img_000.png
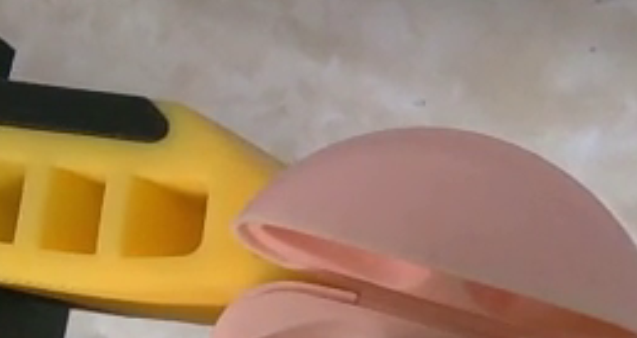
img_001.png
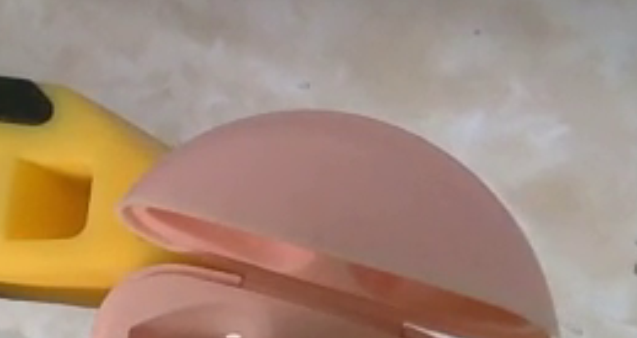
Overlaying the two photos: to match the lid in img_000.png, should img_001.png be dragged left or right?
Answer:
right
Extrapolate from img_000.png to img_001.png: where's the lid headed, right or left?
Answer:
left
